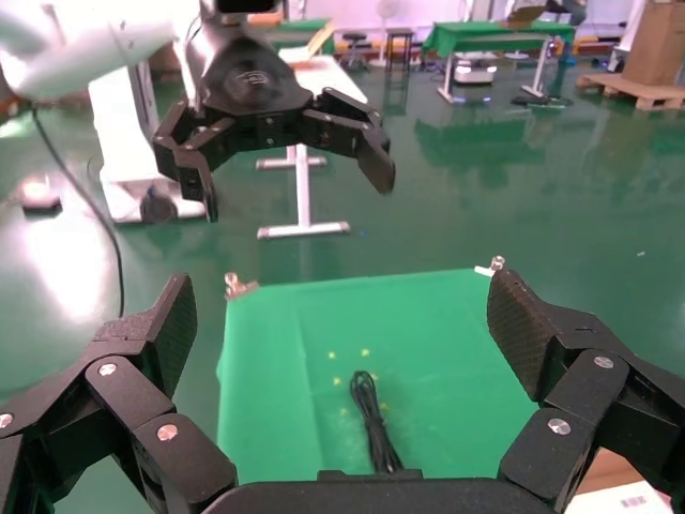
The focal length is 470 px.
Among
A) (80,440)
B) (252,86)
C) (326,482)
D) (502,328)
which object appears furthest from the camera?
(252,86)

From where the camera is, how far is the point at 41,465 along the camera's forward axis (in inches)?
3.28

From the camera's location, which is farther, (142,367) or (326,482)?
(142,367)

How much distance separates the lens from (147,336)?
4.29 inches

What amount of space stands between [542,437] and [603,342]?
1.80 inches

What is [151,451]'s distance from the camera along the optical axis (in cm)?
7.5

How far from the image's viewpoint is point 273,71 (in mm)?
321

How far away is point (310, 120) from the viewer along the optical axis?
323 mm

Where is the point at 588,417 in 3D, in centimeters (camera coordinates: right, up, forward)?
(4.4, -2.9, 8.6)

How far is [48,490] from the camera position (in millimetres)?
85

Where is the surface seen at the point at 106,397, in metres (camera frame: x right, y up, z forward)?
(-0.046, -0.027, 0.087)

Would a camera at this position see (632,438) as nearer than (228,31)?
Yes

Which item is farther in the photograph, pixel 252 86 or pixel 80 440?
pixel 252 86

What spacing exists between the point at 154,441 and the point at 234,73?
0.932ft

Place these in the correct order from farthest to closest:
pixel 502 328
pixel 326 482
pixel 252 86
pixel 252 86 > pixel 502 328 > pixel 326 482

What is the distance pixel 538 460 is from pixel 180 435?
5.9cm

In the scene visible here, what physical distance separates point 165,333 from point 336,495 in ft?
0.230

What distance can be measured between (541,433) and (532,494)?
0.51 inches

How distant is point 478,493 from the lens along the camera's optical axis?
67 millimetres

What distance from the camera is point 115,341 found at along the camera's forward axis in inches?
4.21

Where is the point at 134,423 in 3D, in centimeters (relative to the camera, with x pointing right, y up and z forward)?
(-3.8, -3.0, 8.1)

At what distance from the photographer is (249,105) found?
310 millimetres
